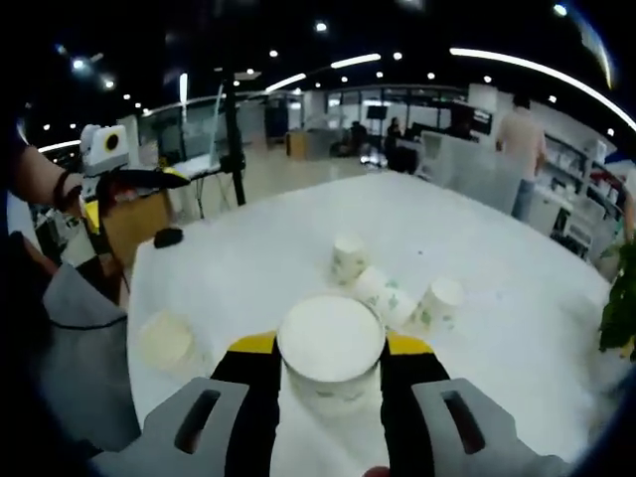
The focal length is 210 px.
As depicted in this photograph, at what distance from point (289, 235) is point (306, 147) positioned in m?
4.774

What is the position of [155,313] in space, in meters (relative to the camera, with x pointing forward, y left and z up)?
(0.263, 0.306, -0.126)

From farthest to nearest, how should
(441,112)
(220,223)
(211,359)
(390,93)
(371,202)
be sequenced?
(390,93)
(441,112)
(371,202)
(220,223)
(211,359)

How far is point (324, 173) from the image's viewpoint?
13.307 feet

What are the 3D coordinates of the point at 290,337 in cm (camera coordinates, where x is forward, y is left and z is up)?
(9.0, 1.8, -4.4)

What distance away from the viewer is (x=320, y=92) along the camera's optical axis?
4.694 meters

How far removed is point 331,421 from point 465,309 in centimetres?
27.4

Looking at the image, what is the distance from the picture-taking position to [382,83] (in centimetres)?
412.4

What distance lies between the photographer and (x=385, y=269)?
388mm

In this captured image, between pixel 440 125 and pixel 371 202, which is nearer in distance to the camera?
pixel 371 202

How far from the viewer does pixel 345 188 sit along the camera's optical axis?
79.8 centimetres

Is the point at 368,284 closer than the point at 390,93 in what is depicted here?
Yes

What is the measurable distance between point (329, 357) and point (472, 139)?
3.023 meters

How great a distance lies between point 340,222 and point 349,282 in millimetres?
266

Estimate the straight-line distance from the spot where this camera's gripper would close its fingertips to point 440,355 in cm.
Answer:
20.0

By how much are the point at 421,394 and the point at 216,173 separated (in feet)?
2.136

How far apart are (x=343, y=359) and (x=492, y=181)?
102.0 centimetres

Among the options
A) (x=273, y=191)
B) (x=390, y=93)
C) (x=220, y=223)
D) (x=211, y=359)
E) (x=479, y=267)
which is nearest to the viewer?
(x=211, y=359)

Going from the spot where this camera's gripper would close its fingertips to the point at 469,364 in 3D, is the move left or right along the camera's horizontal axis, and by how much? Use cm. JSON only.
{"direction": "right", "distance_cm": 18.3}

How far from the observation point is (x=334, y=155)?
197.08 inches

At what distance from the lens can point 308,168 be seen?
14.215ft

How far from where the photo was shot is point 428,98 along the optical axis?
3785 millimetres

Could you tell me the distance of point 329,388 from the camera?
7.7 cm

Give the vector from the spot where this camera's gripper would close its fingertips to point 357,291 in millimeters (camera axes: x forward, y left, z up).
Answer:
(141, -26, -9)

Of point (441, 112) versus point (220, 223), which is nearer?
point (220, 223)

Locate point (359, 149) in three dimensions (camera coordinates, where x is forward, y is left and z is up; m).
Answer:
(4.865, -0.752, 2.303)

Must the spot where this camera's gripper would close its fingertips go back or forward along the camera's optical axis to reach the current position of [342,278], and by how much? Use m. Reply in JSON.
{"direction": "forward", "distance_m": 0.183}
